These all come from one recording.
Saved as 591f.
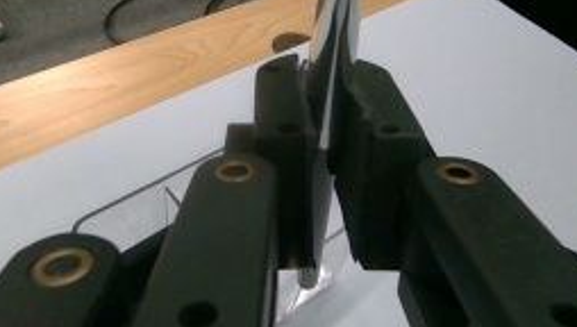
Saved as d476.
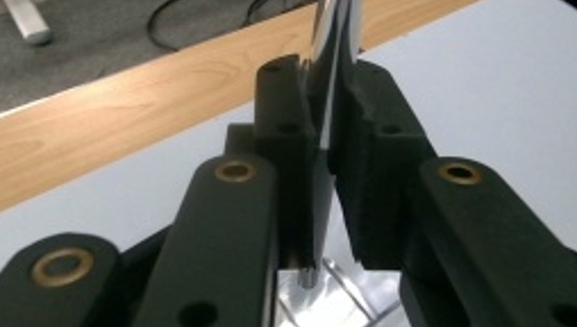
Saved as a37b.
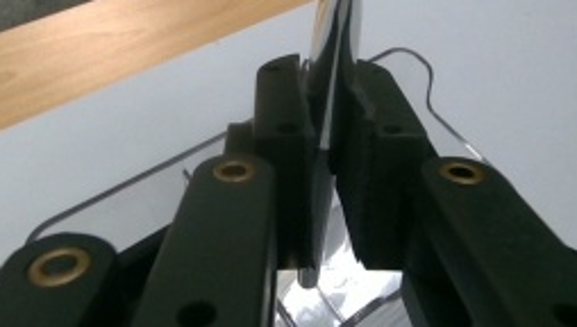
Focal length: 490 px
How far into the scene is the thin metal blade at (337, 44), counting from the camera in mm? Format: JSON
{"result_mm": 95}

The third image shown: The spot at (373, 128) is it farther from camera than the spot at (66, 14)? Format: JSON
{"result": false}

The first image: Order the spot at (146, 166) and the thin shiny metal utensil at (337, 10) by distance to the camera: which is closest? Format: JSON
{"result": "thin shiny metal utensil at (337, 10)"}

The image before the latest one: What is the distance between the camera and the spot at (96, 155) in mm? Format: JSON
{"result_mm": 352}

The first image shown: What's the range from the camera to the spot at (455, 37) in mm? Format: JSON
{"result_mm": 496}

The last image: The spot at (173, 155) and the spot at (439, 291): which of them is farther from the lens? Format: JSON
{"result": "spot at (173, 155)"}

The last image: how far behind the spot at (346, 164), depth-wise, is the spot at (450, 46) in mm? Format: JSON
{"result_mm": 215}

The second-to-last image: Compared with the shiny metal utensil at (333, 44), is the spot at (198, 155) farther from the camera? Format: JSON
{"result": true}

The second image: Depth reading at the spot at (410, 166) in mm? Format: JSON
{"result_mm": 88}

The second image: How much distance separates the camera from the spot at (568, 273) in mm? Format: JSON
{"result_mm": 60}

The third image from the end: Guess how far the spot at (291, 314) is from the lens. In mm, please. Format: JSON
{"result_mm": 289}

